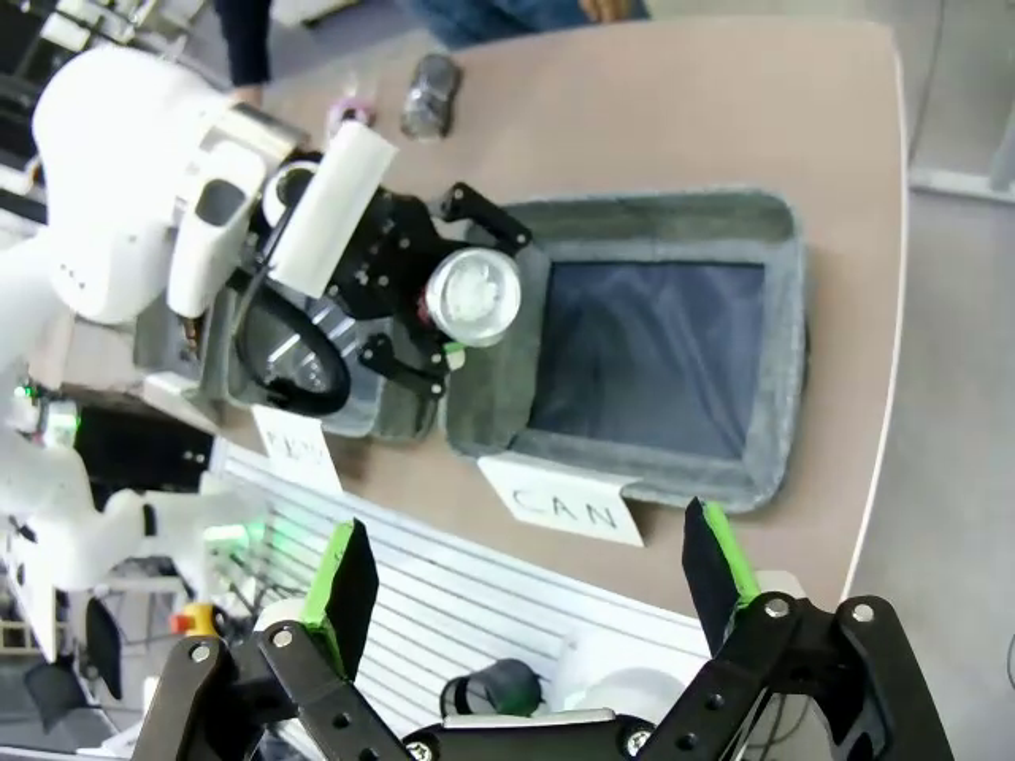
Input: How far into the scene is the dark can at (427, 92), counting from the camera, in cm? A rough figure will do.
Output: It's 65 cm away.
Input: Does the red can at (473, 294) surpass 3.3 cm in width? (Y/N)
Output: Y
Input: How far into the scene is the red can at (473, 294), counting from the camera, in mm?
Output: Maybe 296 mm.
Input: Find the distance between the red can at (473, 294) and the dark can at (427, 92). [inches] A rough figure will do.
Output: My estimate is 19 in.
